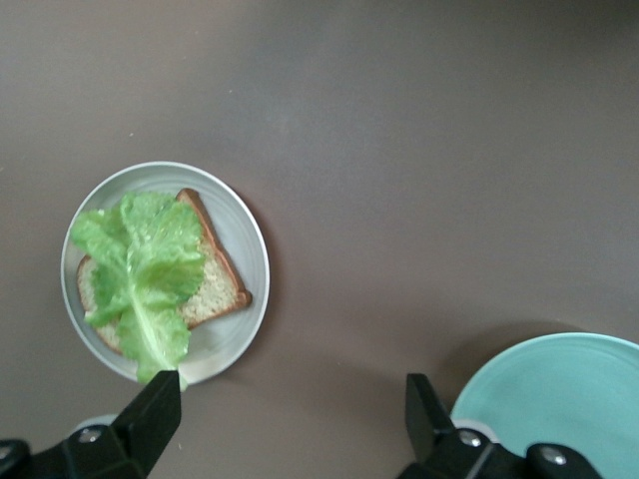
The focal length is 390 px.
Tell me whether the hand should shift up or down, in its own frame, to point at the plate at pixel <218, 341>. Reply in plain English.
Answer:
For pointing at the plate at pixel <218, 341>, the required vertical shift in the gripper's own frame is down.
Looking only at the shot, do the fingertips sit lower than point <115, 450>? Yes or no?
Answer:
No.
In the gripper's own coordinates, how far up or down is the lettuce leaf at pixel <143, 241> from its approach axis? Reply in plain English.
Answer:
In the end effector's frame, the vertical correction needed to align with the lettuce leaf at pixel <143, 241> is 0.041 meters up.
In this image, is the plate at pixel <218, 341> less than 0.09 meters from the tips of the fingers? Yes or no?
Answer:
no
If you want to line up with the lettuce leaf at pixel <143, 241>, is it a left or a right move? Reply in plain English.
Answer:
For alignment with the lettuce leaf at pixel <143, 241>, the direction of travel is left.
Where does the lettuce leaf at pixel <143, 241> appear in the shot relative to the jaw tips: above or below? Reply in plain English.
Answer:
In the shot, the lettuce leaf at pixel <143, 241> is above the jaw tips.
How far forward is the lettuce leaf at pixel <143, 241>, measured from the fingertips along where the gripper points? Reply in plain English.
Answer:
The approach depth from the fingertips to the lettuce leaf at pixel <143, 241> is about 0.162 meters.
